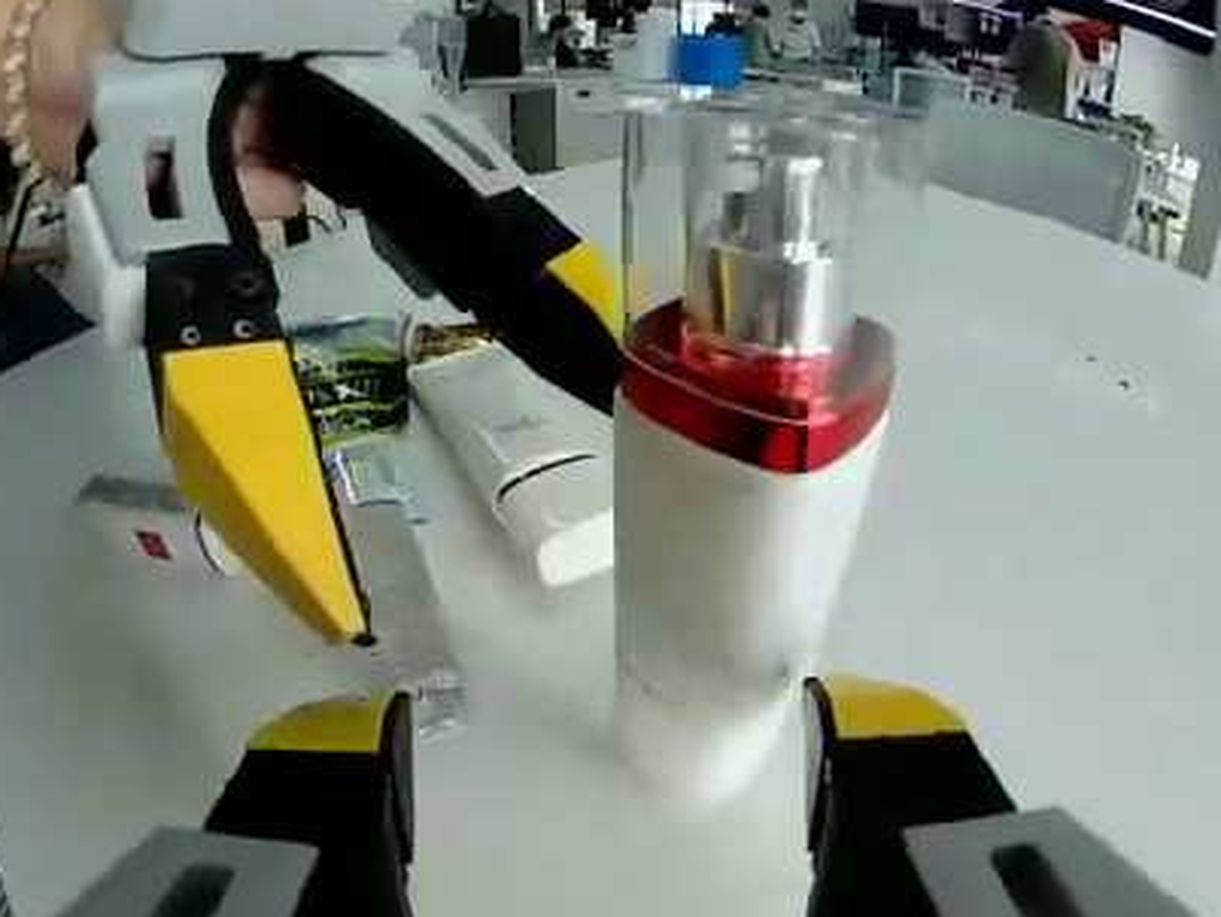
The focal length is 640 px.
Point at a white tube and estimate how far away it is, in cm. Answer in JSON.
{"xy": [542, 484], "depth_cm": 22.2}
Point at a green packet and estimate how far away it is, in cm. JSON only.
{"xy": [353, 387], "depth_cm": 33.3}
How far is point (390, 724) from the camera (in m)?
0.09
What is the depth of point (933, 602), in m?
0.20
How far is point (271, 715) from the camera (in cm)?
16.4
